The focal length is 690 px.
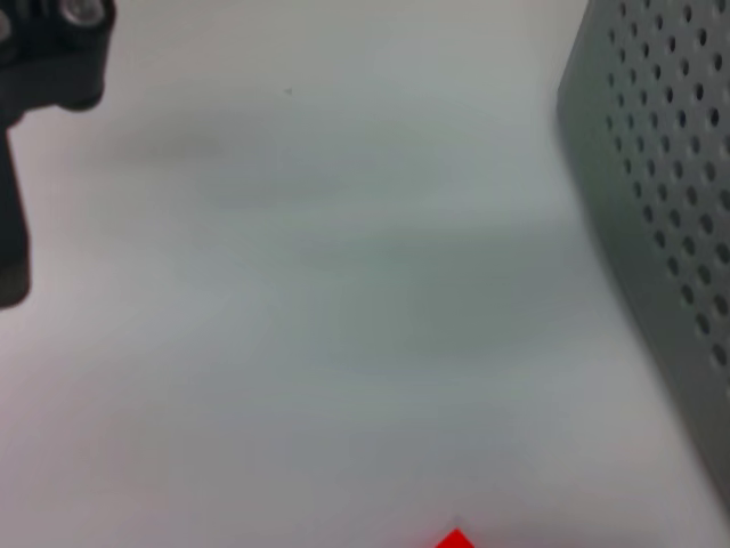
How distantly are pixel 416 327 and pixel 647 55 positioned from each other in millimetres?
114

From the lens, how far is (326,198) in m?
0.268

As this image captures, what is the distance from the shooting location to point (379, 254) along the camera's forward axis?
0.255 metres

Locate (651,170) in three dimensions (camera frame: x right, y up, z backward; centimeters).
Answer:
(8.8, 3.4, -21.9)

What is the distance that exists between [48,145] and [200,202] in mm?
65

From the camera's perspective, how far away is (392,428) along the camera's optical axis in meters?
0.218

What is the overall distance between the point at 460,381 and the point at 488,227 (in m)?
0.067

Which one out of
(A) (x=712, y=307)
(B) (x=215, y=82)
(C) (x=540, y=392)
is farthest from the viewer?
(B) (x=215, y=82)

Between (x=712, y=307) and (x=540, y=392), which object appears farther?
(x=540, y=392)

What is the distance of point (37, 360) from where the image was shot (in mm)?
220

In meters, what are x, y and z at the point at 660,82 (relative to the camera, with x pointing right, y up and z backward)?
(0.086, 0.058, -0.209)

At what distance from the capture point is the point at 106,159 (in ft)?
0.881

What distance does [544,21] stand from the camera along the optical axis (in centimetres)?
34.3

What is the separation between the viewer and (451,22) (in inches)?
13.20

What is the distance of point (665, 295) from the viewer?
21.5cm

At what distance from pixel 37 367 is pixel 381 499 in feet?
0.377

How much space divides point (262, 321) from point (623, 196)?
0.129m

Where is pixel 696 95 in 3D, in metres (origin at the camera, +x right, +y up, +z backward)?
(0.092, 0.051, -0.197)

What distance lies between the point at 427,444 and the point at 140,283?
4.38 inches

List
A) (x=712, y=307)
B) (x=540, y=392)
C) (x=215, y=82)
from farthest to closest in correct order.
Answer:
(x=215, y=82) → (x=540, y=392) → (x=712, y=307)

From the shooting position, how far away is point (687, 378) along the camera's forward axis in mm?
209

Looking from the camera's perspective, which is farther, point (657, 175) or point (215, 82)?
point (215, 82)

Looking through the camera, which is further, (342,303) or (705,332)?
(342,303)
